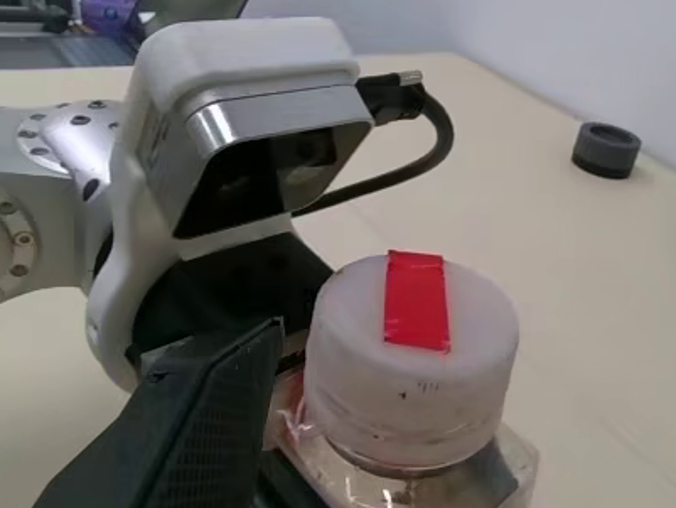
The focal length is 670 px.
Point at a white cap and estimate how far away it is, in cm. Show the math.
Position in the image: (412, 407)
Opposite edges: (310, 339), (507, 384)
Apparent size = √((507 − 310)² + (384 − 339)²) = 202 px
Real size ≈ 3.7 cm
Depth = focal length × real size / apparent size = 670 × 3.7 / 202 = 12.3 cm
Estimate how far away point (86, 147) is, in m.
0.21
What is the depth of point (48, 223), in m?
0.21
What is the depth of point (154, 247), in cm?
16.5
